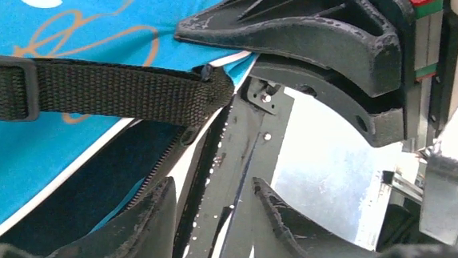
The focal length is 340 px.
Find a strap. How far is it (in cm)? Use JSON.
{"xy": [15, 86], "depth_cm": 12.2}
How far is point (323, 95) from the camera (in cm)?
15.5
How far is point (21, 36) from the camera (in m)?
0.15
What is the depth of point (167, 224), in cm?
12.9
